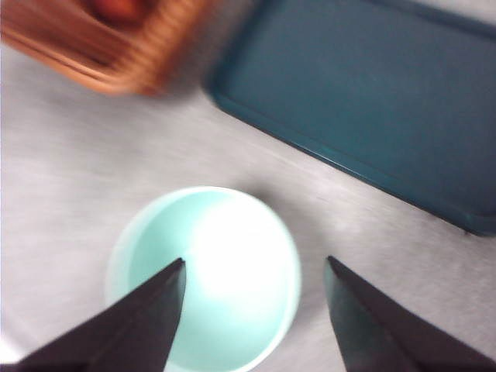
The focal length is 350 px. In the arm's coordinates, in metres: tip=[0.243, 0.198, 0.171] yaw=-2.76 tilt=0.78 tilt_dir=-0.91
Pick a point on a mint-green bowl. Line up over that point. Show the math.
Mint-green bowl: pixel (205, 274)
Spot straight below the gripper: (306, 297)
Offset right in the picture ~ -0.078 m
Offset up in the picture ~ 0.016 m
Picture right, in the arm's axes = (cos(yaw), sin(yaw)) = (cos(-2.76), sin(-2.76)) = (-0.928, -0.372)
Picture up, in the arm's axes = (-sin(yaw), cos(yaw)) = (0.372, -0.928)
Move = offset right * picture right + offset up * picture up = -0.078 * (-0.928, -0.372) + 0.016 * (0.372, -0.928) = (0.078, 0.014) m
New position = tip + move = (0.243, 0.198) + (0.078, 0.014) = (0.321, 0.212) m
Distance to move = sqrt(0.078**2 + 0.014**2) = 0.079 m
Lined up before moving (within 0.02 m)? 0.079 >= 0.02, so no
